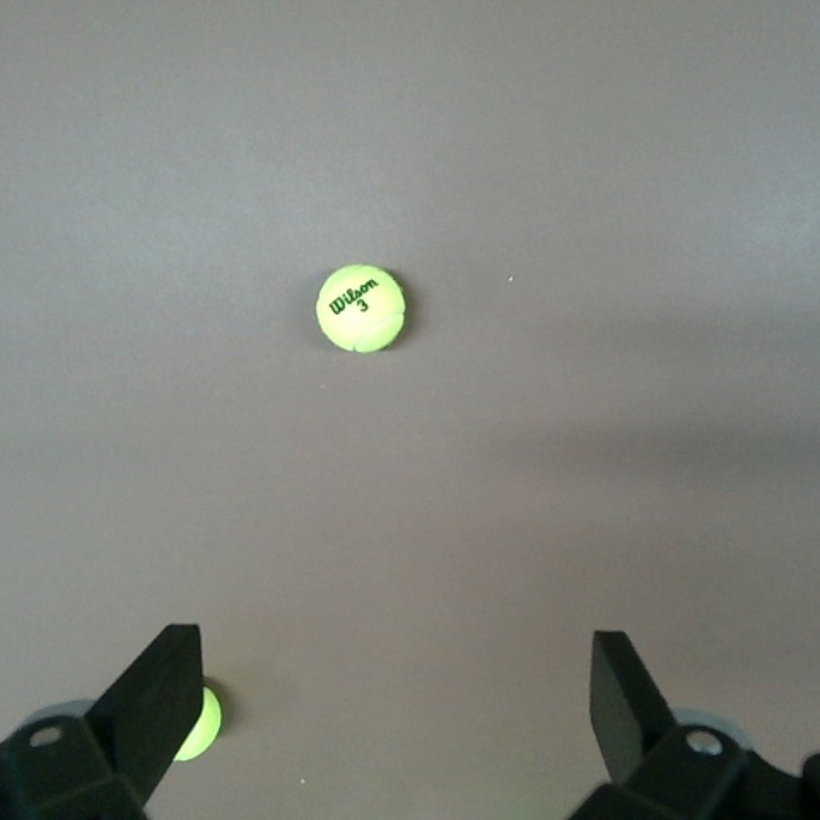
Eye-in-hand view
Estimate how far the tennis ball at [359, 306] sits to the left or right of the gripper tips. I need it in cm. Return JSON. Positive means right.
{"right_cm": -5.1}
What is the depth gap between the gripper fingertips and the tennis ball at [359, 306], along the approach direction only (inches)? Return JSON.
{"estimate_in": 13.7}
